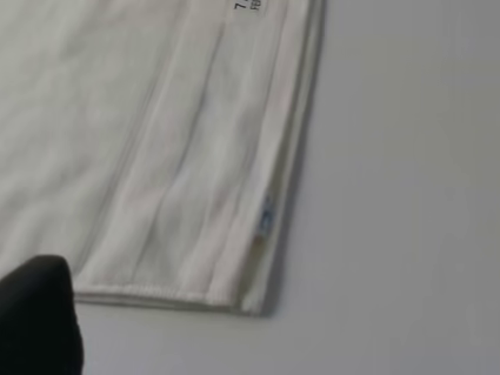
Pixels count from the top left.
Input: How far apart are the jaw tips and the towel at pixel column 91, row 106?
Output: 0.431 m
